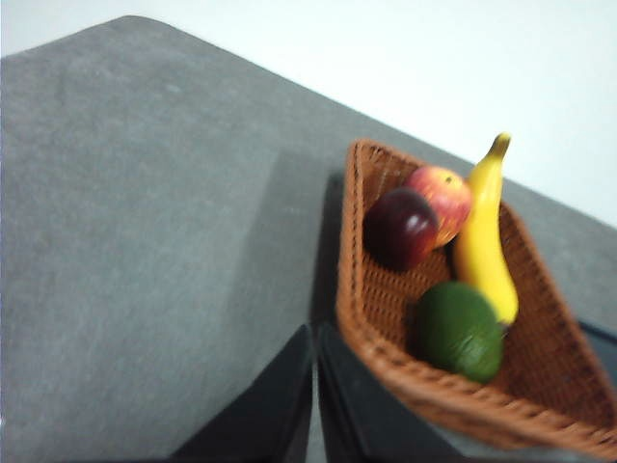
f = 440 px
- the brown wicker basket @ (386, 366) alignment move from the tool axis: Right by 3.5cm and down by 7.3cm
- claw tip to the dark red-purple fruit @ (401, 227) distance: 24.0cm
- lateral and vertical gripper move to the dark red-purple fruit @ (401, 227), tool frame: Right by 6.8cm and down by 4.8cm
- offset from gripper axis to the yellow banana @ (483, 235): Right by 15.4cm and down by 7.5cm
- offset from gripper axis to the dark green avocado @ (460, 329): Right by 9.0cm and down by 8.4cm
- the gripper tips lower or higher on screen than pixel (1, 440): Higher
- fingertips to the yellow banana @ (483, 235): 32.4cm
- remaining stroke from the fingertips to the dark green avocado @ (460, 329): 13.4cm
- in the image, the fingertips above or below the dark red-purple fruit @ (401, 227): Below
